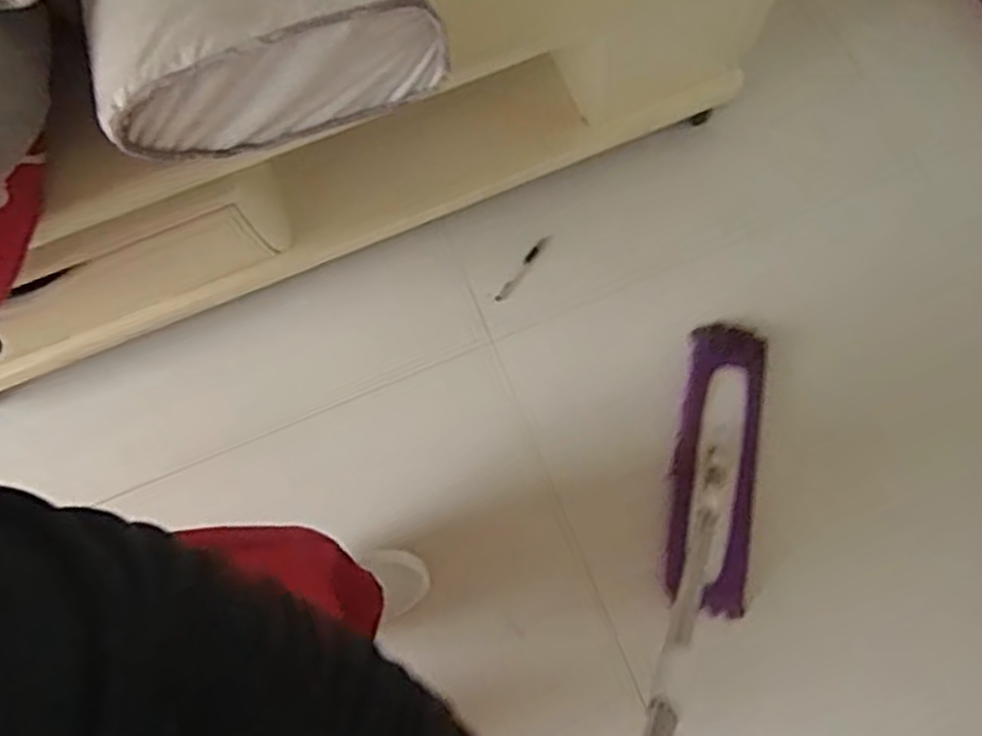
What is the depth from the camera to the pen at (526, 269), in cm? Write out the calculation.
Opposite edges: (547, 236), (497, 302)
Physical size across the line of sight ~ 13.8 cm
Size in pixels = sqrt((547 - 497)**2 + (302 - 236)**2) = 83 px
Focal length ~ 770 px
Depth = focal length * physical size / size in pixels = 770 * 13.8 / 83 = 128.0 cm
